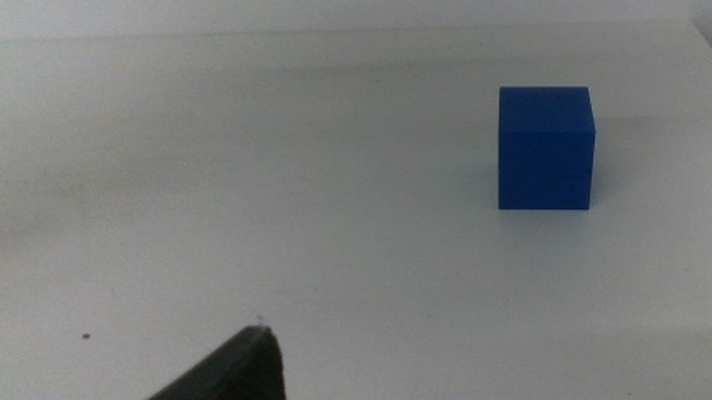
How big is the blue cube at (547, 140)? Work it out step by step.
Actual size ≈ 6.5 cm
Edges: (547, 88), (547, 208)
Size in the image = 208 - 88 = 120 px
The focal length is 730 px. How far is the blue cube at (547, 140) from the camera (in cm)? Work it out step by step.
Distance = focal length · actual size / size in the image = 730 · 6.5 / 120 = 39.5 cm
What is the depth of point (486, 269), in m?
0.356
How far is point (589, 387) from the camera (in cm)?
29.4
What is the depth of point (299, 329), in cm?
32.5
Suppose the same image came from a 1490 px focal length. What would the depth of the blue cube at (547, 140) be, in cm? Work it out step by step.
Distance = focal length · actual size / size in the image = 1490 · 6.5 / 120 = 80.7 cm
